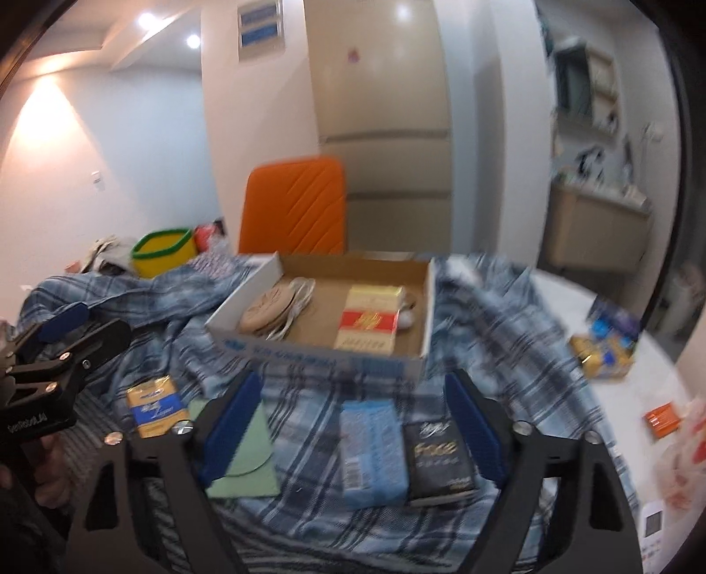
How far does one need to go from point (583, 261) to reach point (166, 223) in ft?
12.219

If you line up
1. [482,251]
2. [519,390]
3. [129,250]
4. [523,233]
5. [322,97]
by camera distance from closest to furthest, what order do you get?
[519,390], [129,250], [322,97], [523,233], [482,251]

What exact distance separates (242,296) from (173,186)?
3138 mm

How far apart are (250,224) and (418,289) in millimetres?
599

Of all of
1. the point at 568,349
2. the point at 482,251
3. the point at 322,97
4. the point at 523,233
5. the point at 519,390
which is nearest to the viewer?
the point at 519,390

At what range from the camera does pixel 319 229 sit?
666mm

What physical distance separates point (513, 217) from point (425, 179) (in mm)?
452

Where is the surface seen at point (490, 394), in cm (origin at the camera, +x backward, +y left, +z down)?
(-21.1, -12.4, 8.7)

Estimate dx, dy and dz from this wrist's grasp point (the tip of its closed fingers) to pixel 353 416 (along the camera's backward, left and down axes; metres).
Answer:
(-0.062, 0.000, 0.053)

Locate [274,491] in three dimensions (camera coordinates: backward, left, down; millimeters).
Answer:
(-152, 56, 139)

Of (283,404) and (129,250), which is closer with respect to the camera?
(283,404)

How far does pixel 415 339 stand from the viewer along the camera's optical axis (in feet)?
0.955

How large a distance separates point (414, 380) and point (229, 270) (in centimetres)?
39.6

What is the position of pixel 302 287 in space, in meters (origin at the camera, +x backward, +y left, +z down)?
(-0.362, 0.068, -0.014)

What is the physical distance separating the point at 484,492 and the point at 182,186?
3.535 m

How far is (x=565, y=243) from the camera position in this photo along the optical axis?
39.51 inches

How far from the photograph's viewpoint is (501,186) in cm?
98.8

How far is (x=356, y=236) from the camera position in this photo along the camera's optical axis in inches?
44.67

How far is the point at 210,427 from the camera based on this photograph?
66 millimetres

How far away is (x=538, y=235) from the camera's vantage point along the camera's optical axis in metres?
1.032

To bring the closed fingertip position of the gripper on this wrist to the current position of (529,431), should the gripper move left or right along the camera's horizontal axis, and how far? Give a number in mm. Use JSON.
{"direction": "right", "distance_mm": 51}

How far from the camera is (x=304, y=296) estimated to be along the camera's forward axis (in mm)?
344

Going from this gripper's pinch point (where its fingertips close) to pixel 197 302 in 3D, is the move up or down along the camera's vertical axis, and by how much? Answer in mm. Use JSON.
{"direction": "up", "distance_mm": 29}

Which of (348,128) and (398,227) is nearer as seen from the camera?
(348,128)

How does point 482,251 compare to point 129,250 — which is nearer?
point 129,250

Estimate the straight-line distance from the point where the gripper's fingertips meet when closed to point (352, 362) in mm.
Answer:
109

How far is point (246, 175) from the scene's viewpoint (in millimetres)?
1542
